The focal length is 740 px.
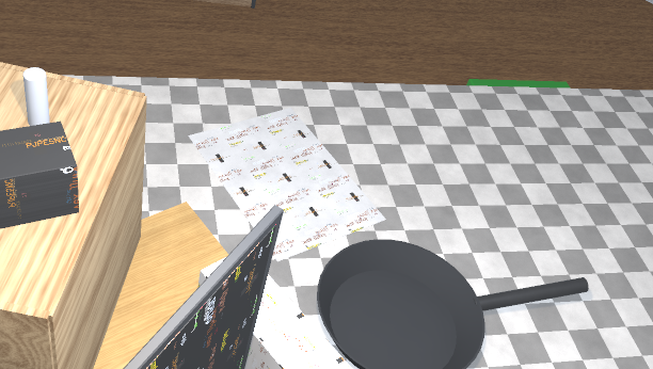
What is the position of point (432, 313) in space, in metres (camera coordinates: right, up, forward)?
(0.155, -0.188, 1.092)

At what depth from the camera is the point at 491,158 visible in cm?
137.5

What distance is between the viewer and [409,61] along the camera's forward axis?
2.85m

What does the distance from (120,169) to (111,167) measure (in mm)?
24

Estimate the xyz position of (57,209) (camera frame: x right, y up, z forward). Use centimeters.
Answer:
(-27.0, -2.5, 72.8)

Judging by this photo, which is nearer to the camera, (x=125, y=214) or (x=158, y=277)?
(x=125, y=214)

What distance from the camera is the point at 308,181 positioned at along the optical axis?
4.047 ft

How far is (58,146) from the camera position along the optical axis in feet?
2.33

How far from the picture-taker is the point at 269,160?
4.100 ft

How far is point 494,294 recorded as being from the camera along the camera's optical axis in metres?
1.08

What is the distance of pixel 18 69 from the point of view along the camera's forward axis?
87.8 cm

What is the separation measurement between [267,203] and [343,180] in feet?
0.48

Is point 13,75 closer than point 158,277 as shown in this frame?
Yes

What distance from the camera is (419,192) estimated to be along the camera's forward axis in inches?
50.07

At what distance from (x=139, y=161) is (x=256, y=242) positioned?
1.504 ft

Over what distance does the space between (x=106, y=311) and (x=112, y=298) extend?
1.13 inches
